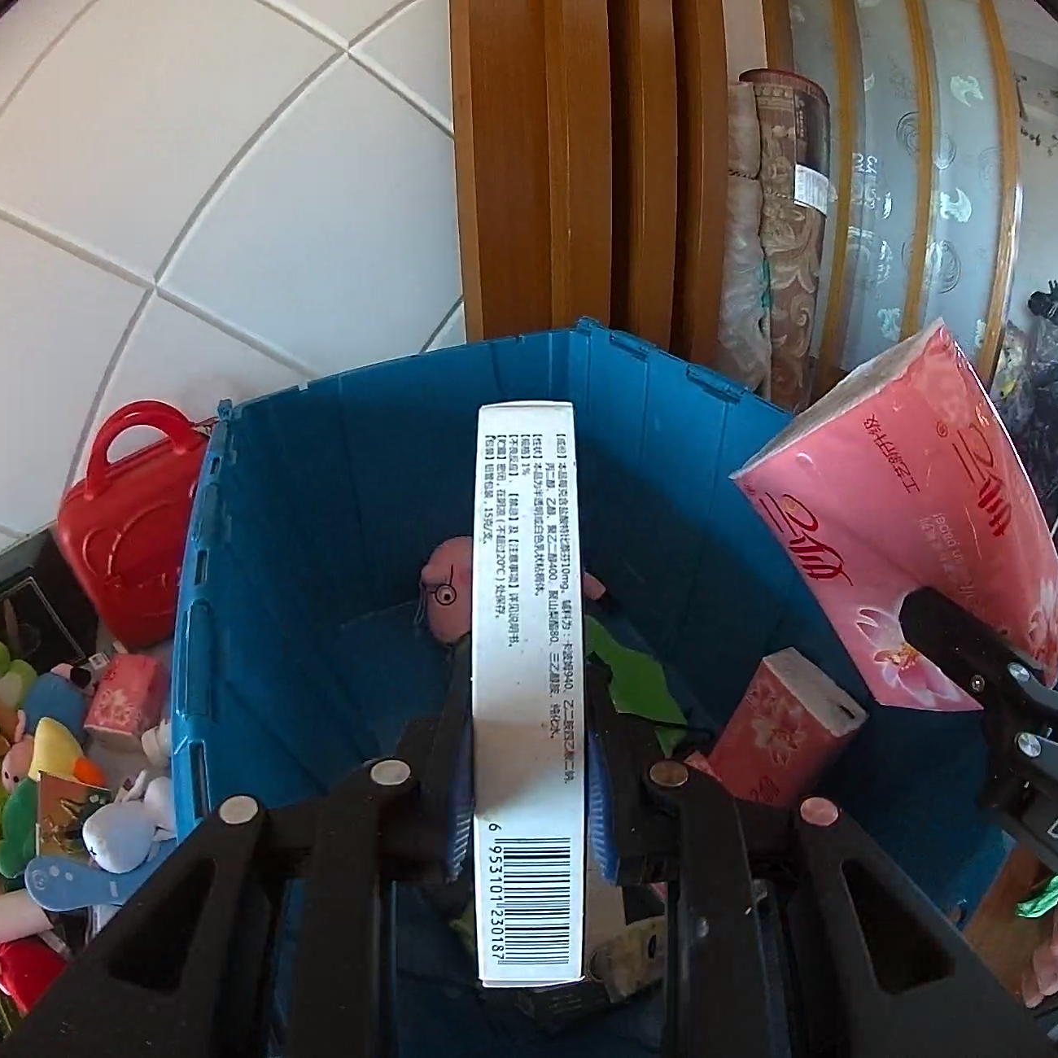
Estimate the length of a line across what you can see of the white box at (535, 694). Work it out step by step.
Physical size ≈ 2.2 cm
Endpoints: (472, 695), (582, 694)
Apparent size = √((582 - 472)² + (695 - 694)²) = 110 px
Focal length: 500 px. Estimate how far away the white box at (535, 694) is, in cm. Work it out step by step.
Distance = focal length × physical size / apparent size = 500 × 2.2 / 110 = 10.0 cm
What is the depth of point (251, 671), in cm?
20.3
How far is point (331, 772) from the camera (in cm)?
25.0
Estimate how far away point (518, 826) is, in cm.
8.9
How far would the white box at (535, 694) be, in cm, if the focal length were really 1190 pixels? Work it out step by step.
Distance = focal length × physical size / apparent size = 1190 × 2.2 / 110 = 23.8 cm
